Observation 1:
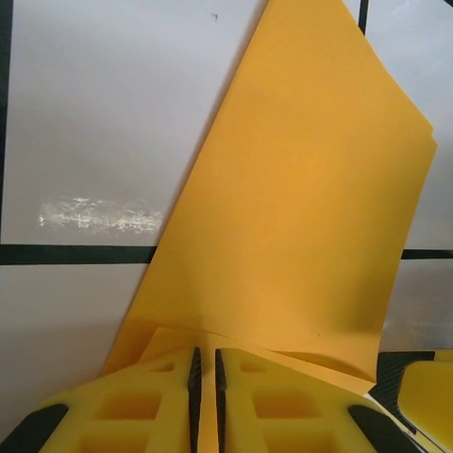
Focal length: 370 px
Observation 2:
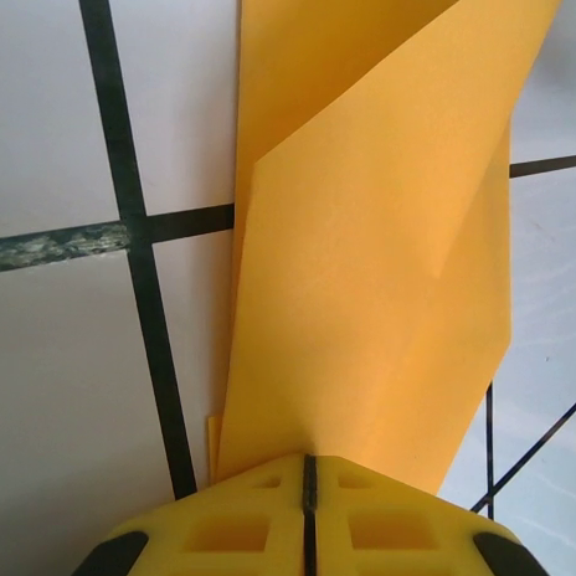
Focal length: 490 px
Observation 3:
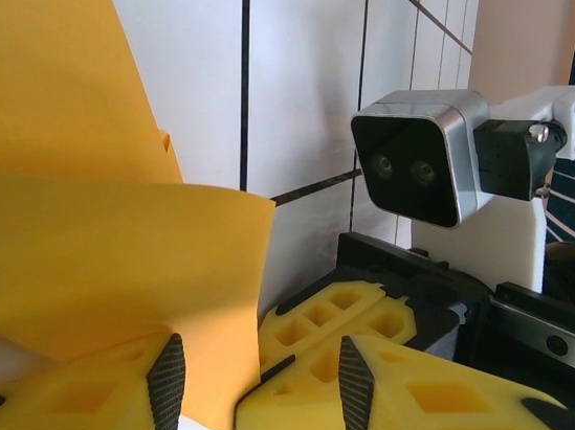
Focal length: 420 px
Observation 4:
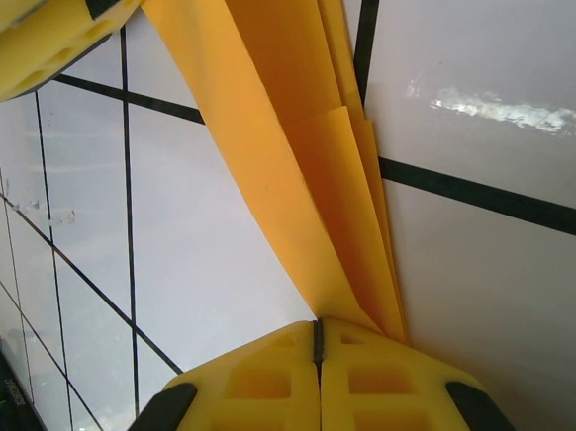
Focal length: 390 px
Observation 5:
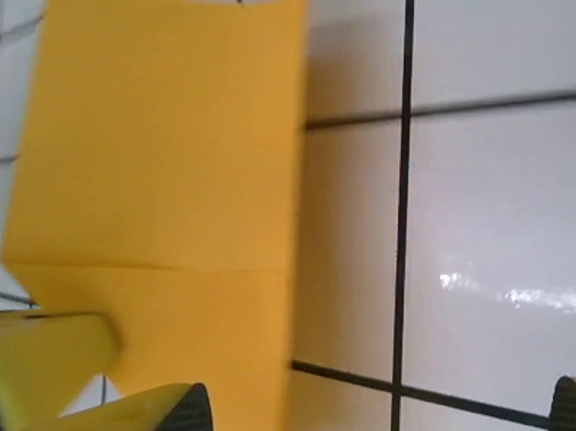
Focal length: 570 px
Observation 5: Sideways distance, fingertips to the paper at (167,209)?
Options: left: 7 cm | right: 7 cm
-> left: 7 cm
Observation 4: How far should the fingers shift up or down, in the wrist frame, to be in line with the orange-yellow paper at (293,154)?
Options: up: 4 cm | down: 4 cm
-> up: 4 cm
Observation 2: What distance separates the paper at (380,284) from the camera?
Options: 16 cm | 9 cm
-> 9 cm
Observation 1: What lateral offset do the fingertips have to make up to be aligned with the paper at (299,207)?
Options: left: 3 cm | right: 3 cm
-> right: 3 cm
